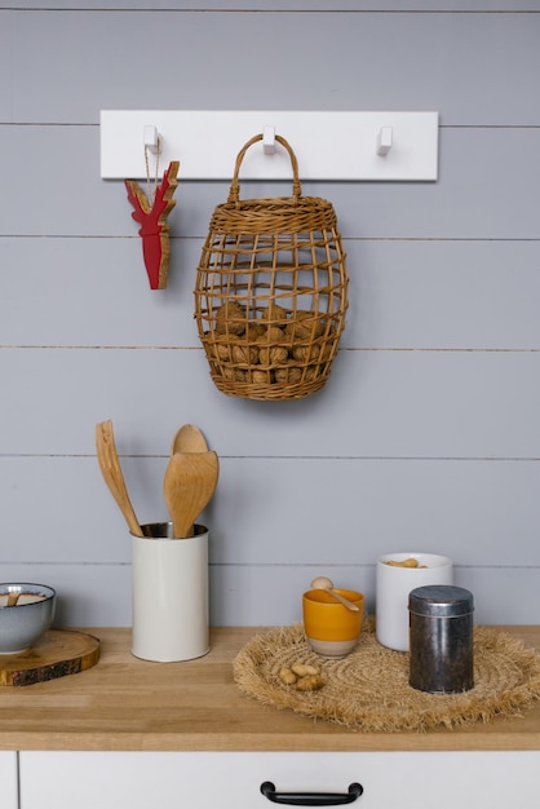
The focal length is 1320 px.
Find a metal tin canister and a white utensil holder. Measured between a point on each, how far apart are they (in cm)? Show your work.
Metal tin canister: pixel (441, 639), depth: about 155.3 cm
White utensil holder: pixel (169, 595), depth: about 167.2 cm
Gap in the image plane: about 33.0 cm
Depth gap = 167.2 - 155.3 = 11.9 cm
Total distance = sqrt(gap in the image plane^2 + depth gap^2) = sqrt(33.0^2 + 11.9^2) = 35.1 cm
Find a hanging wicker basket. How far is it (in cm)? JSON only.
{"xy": [270, 292], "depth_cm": 166.5}
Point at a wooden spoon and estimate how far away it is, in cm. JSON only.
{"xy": [114, 473], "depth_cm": 168.8}
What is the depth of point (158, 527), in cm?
178.6
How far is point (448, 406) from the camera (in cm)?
182.7
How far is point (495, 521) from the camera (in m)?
1.833
